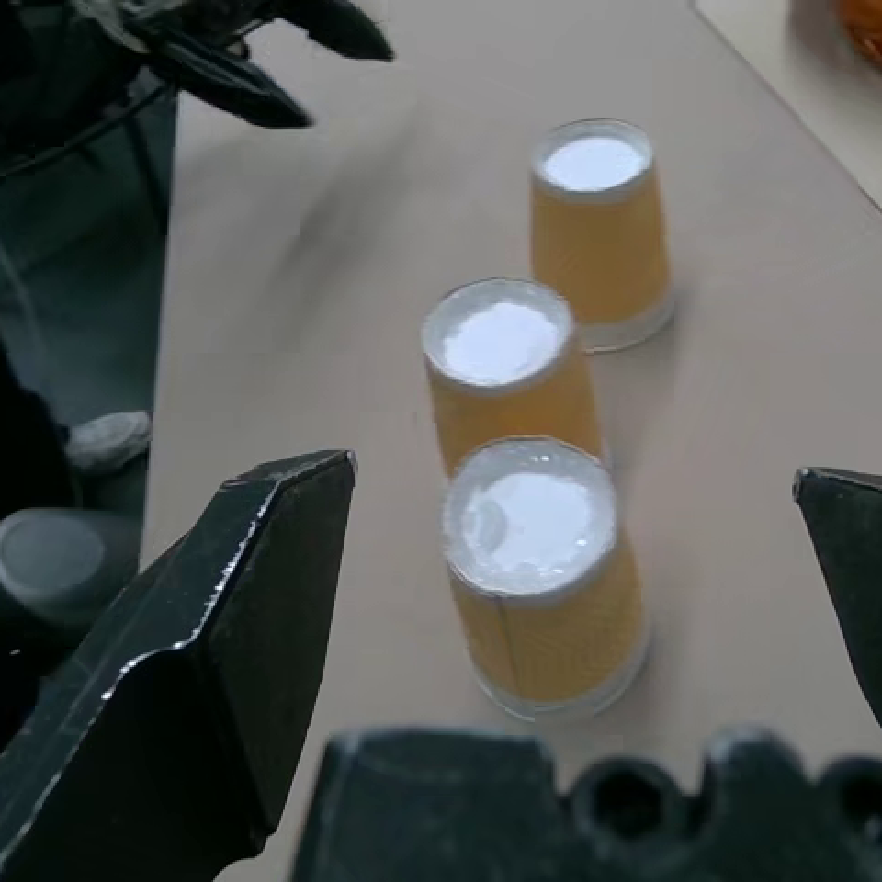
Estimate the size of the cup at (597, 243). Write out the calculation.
Actual span ≈ 10.3 cm
Endpoints: (583, 120), (610, 350)
Span in pixels = √((610 - 583)² + (350 - 120)²) = 232 px
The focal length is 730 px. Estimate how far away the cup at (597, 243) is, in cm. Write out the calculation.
Depth = focal length · actual span / span in pixels = 730 · 10.3 / 232 = 32.4 cm
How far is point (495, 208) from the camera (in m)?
0.42
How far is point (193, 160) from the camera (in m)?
0.49
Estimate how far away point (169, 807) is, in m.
0.06
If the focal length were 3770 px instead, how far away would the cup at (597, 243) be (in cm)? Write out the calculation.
Depth = focal length · actual span / span in pixels = 3770 · 10.3 / 232 = 167.4 cm
